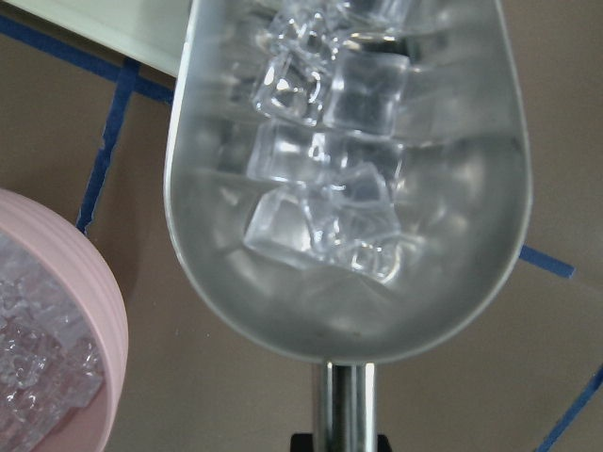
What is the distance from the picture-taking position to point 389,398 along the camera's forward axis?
343mm

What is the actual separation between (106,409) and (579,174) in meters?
0.320

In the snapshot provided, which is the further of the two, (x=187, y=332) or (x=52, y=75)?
(x=187, y=332)

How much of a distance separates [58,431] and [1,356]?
0.201ft

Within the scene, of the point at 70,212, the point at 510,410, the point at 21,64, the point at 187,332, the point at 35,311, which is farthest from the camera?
the point at 510,410

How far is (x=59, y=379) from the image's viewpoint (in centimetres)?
27.8

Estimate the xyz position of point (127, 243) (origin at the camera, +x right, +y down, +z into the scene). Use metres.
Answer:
(-0.121, 0.013, 0.300)

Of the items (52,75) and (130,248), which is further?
(130,248)

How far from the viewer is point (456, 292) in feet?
0.560

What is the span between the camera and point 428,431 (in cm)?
35.3

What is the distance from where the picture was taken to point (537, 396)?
1.123 ft

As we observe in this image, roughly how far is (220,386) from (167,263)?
109 mm

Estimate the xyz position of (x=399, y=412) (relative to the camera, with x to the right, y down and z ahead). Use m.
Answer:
(0.078, 0.150, 0.347)

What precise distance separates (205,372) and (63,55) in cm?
23.8

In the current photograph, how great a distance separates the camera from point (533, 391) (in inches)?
13.41

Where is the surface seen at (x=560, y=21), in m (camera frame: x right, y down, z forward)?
(0.152, -0.120, 0.256)

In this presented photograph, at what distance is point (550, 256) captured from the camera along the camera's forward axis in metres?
0.304

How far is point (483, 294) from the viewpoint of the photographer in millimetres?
173

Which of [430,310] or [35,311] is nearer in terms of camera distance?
[430,310]

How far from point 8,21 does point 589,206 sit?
0.384 m

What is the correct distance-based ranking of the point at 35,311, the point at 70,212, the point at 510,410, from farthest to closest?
1. the point at 510,410
2. the point at 70,212
3. the point at 35,311

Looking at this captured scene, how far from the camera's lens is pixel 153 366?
332mm

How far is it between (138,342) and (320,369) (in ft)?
0.809
